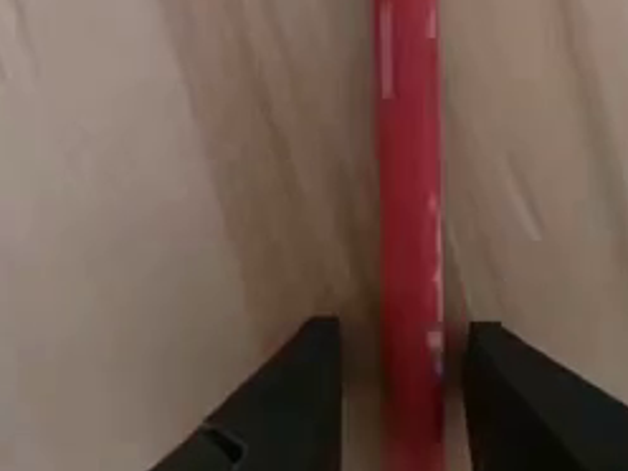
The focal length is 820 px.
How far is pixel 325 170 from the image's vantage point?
0.100 metres

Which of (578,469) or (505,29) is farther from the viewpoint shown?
(505,29)

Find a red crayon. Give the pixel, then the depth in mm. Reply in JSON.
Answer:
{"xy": [406, 186], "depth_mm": 96}

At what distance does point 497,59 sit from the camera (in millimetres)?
98

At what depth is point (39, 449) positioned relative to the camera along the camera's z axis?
0.348ft

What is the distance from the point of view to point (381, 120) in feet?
0.317

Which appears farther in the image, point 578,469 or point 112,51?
point 112,51

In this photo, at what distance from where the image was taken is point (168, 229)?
10.1 cm

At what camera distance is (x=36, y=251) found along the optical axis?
10.2 centimetres

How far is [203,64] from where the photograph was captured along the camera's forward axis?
0.099 metres

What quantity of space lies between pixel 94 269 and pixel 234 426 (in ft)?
0.119

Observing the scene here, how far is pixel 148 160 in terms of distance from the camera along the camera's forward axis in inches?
3.95

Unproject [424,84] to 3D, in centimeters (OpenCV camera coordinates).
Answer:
(1.3, -1.7, 9.5)

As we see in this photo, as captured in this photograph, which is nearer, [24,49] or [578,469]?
[578,469]

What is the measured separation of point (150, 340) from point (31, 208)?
22 mm

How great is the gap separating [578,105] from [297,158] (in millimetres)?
35

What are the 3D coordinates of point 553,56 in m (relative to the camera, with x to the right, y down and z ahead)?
(0.029, -0.021, 0.097)

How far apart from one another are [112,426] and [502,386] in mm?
49
